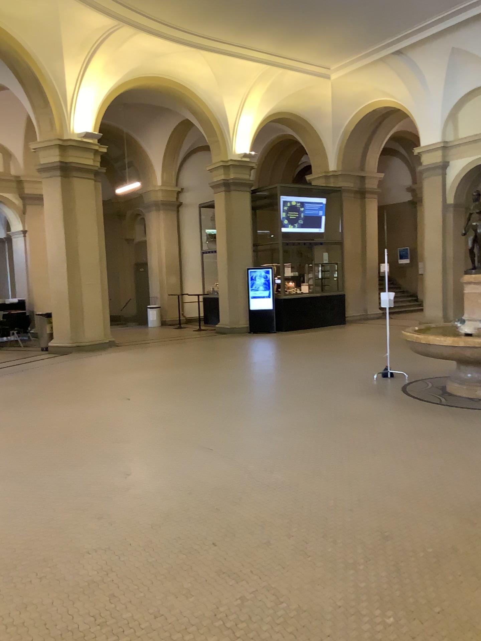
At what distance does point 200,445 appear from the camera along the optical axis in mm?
4922

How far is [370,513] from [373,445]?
1.32 meters

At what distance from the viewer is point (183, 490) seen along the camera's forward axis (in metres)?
3.95

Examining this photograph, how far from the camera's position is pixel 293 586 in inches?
107

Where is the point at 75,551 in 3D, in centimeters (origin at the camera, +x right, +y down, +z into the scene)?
(-97, 140, 314)

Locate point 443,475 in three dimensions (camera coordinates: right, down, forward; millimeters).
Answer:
(1557, 1239, 4066)

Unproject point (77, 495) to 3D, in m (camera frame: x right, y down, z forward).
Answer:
(-1.19, 1.34, 3.92)

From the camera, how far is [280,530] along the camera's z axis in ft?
10.8

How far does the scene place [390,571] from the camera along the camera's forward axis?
2.83 metres

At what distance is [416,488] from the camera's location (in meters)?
3.86

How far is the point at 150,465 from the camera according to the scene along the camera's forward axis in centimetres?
447

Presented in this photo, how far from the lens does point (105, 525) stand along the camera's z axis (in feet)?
11.3

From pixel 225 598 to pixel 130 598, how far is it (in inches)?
18.9

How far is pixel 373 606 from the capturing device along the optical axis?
255cm
